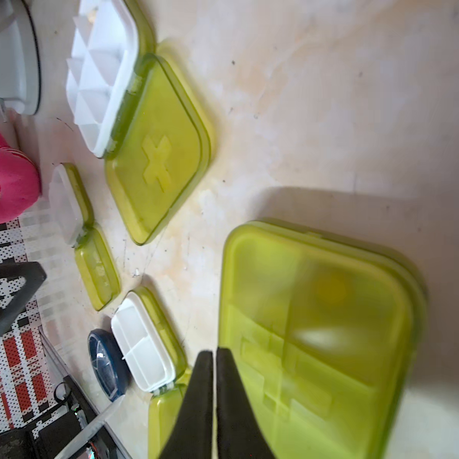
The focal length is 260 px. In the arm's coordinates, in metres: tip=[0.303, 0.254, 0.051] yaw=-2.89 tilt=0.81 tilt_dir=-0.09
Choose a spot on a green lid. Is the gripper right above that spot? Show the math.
Green lid: at (322, 305)
Where the gripper would land: (245, 346)
Gap right in the picture ≈ 0.029 m
Gap up in the picture ≈ 0.030 m
Picture right, in the arm's axes = (cos(yaw), sin(yaw)) = (cos(-2.89), sin(-2.89)) = (-0.969, -0.249)
Picture up, in the arm's axes = (-sin(yaw), cos(yaw)) = (0.249, -0.969)
Move = gap right * picture right + gap up * picture up = 0.029 * (-0.969, -0.249) + 0.030 * (0.249, -0.969) = (-0.021, -0.036) m
Goal = tip + move = (0.303, 0.254) + (-0.021, -0.036) = (0.282, 0.218) m
Distance to move = sqrt((-0.021)^2 + (-0.036)^2) = 0.042 m
Lined up (within 0.02 m)? 0.042 >= 0.02, so no
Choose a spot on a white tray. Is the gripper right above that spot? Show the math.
White tray: at (103, 59)
Where the gripper would land: (245, 346)
Gap right in the picture ≈ -0.108 m
Gap up in the picture ≈ 0.127 m
Picture right, in the arm's axes = (cos(yaw), sin(yaw)) = (cos(-2.89), sin(-2.89)) = (-0.969, -0.249)
Picture up, in the arm's axes = (-sin(yaw), cos(yaw)) = (0.249, -0.969)
Move = gap right * picture right + gap up * picture up = -0.108 * (-0.969, -0.249) + 0.127 * (0.249, -0.969) = (0.136, -0.096) m
Goal = tip + move = (0.303, 0.254) + (0.136, -0.096) = (0.439, 0.158) m
Distance to move = sqrt(0.136^2 + (-0.096)^2) = 0.166 m
Lined up (within 0.02 m)? 0.166 >= 0.02, so no
